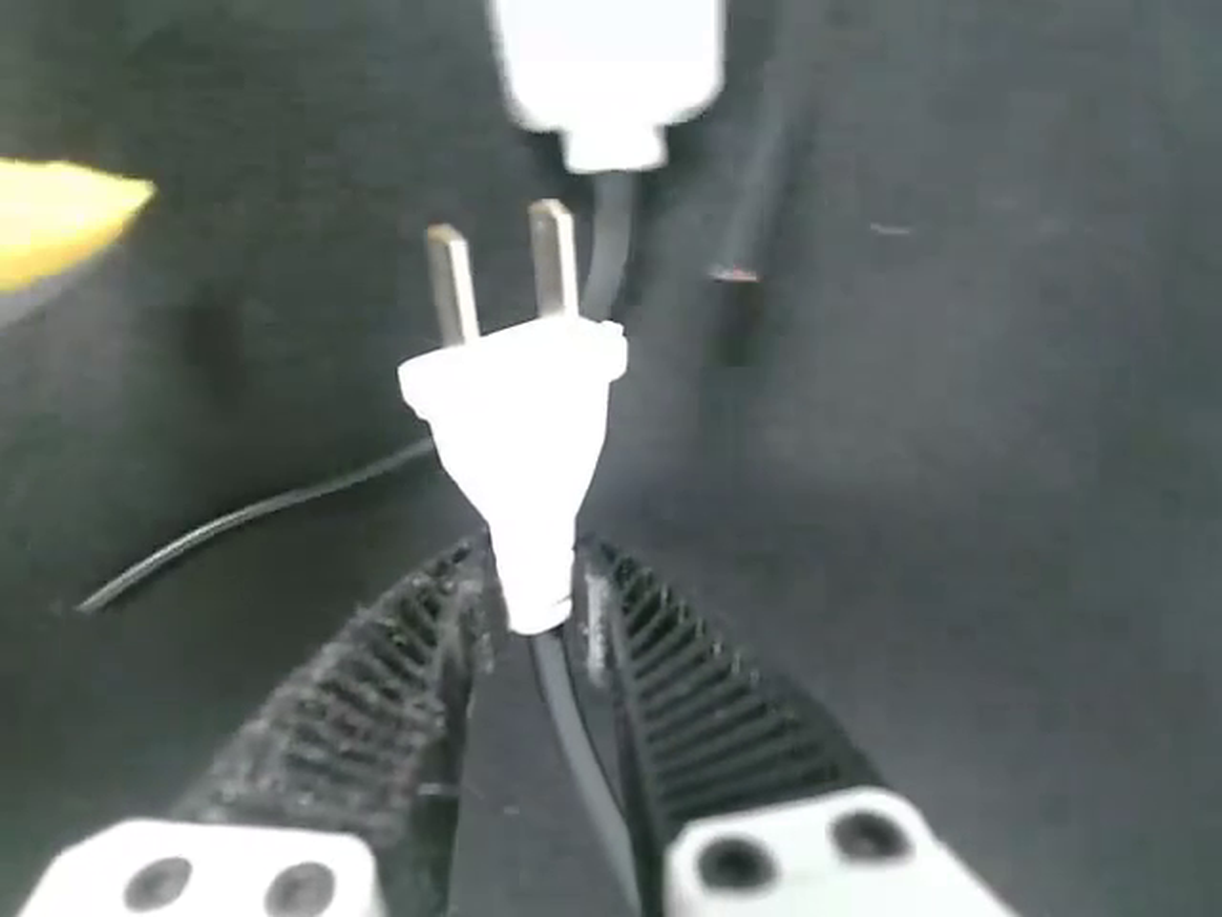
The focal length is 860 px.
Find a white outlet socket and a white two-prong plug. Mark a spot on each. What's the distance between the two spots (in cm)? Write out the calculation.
White outlet socket: at (608, 67), depth ≈ 13.1 cm
White two-prong plug: at (516, 430), depth ≈ 11.4 cm
Difference in the image plane ≈ 5.6 cm
Depth difference = 13.1 − 11.4 = 1.7 cm
Total distance = √(difference in the image plane² + depth difference²) = √(5.6² + 1.7²) = 5.9 cm
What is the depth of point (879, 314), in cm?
15.7
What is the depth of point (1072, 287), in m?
0.16
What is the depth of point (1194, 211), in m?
0.15
